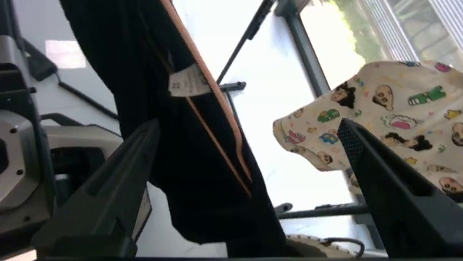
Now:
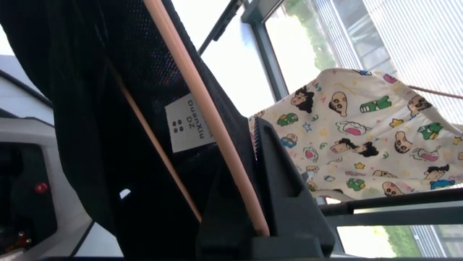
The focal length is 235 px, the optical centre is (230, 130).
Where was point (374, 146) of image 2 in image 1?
[427, 139]
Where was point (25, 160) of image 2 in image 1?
[91, 163]
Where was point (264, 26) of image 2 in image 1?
[299, 17]
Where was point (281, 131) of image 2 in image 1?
[322, 127]
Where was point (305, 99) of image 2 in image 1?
[346, 95]
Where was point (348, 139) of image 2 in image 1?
[396, 133]
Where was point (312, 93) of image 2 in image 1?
[353, 89]
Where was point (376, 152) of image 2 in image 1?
[429, 146]
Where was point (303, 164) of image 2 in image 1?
[347, 159]
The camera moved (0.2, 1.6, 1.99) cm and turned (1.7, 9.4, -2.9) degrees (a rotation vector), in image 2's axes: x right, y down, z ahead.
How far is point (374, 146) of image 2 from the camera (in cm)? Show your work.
Same point in image 1: (427, 139)
Lens distortion: too large to triangulate
Estimated depth ≈ 49.5 cm
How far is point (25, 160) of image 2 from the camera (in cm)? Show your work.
Same point in image 1: (91, 163)
Lens distortion: small
With the camera's turn undone = (91, 163) rotated by (-1.7, -9.4, 2.9) degrees = (30, 166)
Disparity in y = 166 - 160 = 6 px, too small to triangulate
Estimated depth ≈ 65.6 cm
